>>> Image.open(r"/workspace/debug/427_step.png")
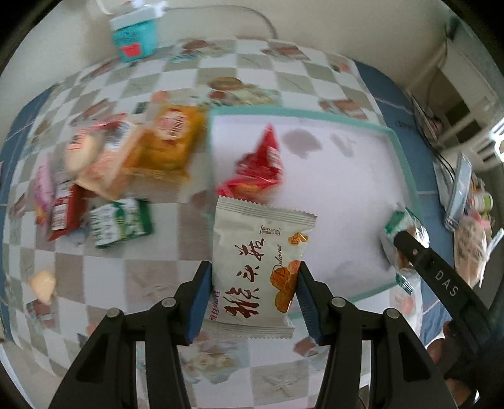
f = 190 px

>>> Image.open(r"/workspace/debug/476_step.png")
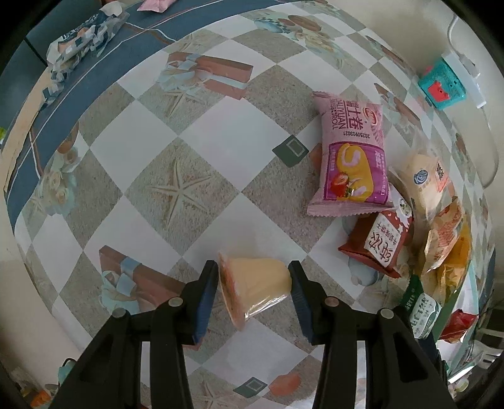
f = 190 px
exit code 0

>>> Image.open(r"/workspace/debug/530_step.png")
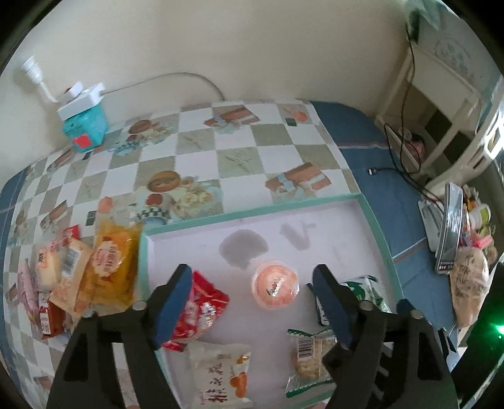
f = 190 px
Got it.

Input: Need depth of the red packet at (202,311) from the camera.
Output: ~14.9 cm
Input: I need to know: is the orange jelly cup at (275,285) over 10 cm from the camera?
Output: Yep
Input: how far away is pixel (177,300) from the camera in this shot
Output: ~8.6 cm
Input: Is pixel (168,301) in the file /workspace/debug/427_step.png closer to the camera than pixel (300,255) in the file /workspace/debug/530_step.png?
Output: Yep
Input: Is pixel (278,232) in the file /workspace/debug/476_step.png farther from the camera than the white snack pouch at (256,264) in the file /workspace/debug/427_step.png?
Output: Yep
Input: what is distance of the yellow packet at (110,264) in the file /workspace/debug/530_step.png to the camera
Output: ~16.0 cm
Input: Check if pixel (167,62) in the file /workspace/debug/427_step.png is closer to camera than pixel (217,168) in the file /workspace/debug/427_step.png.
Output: Nope
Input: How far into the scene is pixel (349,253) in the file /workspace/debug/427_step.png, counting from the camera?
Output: ~20.4 cm
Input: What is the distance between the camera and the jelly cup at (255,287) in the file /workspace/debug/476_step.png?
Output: ~9.7 cm
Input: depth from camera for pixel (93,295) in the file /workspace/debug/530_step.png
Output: ~15.5 cm
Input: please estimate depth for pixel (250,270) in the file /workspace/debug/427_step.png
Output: ~10.5 cm
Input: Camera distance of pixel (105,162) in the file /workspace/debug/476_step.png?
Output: ~12.1 cm
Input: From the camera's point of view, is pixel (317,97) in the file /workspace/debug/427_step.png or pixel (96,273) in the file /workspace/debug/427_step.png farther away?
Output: Pixel (317,97) in the file /workspace/debug/427_step.png
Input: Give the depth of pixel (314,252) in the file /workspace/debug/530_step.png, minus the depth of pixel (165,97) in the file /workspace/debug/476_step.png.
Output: 9.3 cm
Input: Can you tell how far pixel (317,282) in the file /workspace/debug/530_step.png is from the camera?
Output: ~10.1 cm
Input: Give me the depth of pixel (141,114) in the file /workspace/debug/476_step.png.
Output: ~12.8 cm
